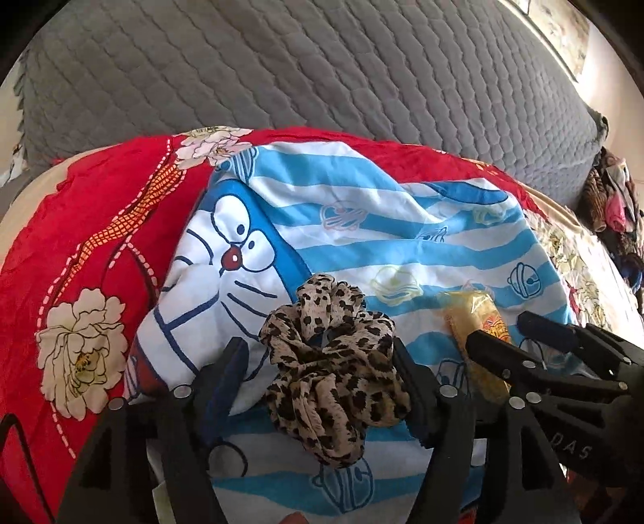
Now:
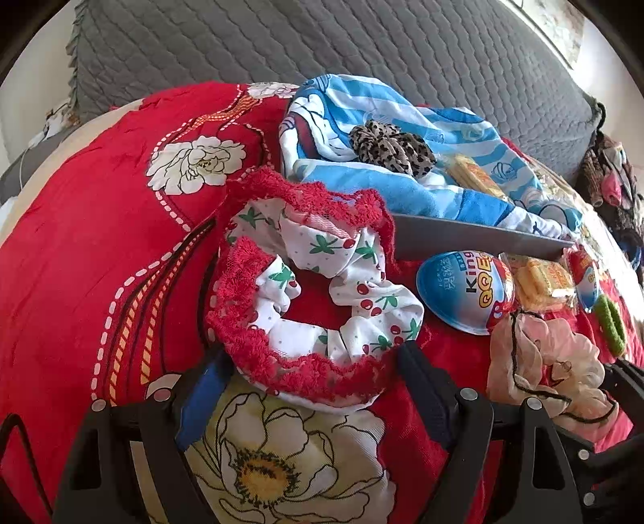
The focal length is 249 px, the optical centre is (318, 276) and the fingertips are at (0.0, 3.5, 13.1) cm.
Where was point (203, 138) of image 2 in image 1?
[85, 294]
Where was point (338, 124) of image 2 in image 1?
[279, 229]
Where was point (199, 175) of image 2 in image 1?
[81, 387]
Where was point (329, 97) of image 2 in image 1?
[257, 191]
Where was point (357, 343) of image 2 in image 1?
out of view
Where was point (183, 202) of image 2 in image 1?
[74, 434]
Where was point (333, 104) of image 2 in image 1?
[265, 201]
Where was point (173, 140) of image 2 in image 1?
[56, 299]
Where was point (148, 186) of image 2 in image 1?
[41, 393]
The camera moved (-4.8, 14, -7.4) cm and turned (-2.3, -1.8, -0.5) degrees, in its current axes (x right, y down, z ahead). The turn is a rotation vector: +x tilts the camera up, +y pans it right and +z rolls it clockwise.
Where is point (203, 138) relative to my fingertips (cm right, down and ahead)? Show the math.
In image 1: (85, 294)
Lens distortion: too large to triangulate
Depth ≈ 19.4 cm
Right of the camera ≈ -11.1 cm
Down from the camera ≈ -13.2 cm
Offset = (right, down, depth) - fingertips = (-11.1, -13.2, 19.4) - (0.0, 3.5, 13.1) = (-11.1, -16.7, 6.3) cm
Is that point where the fingertips would close? no
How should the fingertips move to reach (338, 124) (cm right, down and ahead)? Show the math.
In image 1: (279, 229)
Lens distortion: too large to triangulate
Depth ≈ 26.1 cm
Right of the camera ≈ 2.5 cm
Down from the camera ≈ -18.3 cm
Offset = (right, down, depth) - fingertips = (2.5, -18.3, 26.1) - (0.0, 3.5, 13.1) = (2.5, -21.8, 13.0) cm
Is that point where the fingertips would close? no
